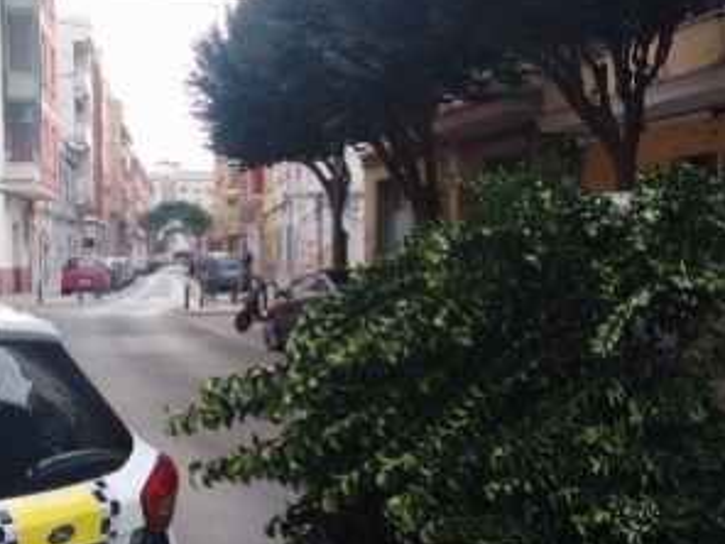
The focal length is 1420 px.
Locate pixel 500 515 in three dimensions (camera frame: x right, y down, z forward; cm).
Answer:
(71, 126, 731)

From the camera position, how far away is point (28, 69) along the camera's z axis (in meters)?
54.6

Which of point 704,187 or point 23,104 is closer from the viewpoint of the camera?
point 704,187

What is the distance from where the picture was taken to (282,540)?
28.2ft

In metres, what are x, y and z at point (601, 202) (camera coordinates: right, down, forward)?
(1.31, -0.38, 7.89)

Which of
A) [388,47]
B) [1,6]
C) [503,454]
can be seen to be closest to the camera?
[503,454]

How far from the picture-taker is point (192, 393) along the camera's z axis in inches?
703

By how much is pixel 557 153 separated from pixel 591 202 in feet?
61.0

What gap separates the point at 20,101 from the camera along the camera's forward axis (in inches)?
2123

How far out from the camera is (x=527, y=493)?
7225 mm

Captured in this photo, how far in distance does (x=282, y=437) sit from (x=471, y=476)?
112cm

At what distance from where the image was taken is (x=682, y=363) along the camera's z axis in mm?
7711

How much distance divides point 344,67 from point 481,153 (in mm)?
8513

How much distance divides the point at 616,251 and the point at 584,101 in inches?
354

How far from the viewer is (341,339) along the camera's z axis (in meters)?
7.73

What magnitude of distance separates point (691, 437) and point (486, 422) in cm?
114

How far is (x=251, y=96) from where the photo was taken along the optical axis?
31.4 meters

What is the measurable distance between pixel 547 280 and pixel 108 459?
4.28 m

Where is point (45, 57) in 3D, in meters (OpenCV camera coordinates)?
(-13.28, -8.95, 59.70)

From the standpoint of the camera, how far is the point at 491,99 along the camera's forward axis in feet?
80.6

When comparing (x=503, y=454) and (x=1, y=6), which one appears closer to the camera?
(x=503, y=454)

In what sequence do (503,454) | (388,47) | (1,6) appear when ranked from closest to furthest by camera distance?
1. (503,454)
2. (388,47)
3. (1,6)
